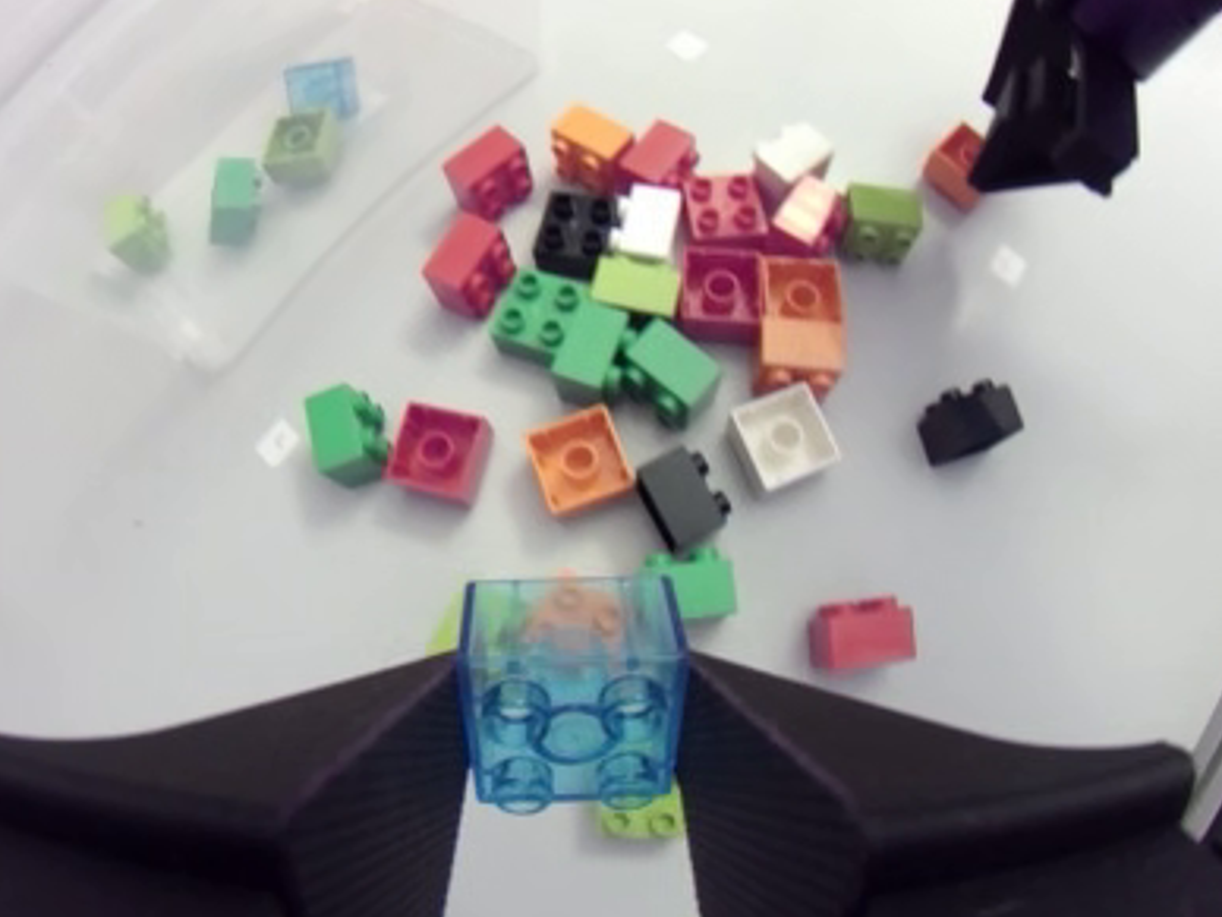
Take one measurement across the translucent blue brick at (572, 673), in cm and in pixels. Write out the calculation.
Real span ≈ 3.4 cm
Edge pixels: (568, 580), (578, 801)
Apparent span = √((578 - 568)² + (801 - 580)²) = 221 px
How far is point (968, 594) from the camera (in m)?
0.252
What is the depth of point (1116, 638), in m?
0.239
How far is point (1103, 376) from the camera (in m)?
0.264
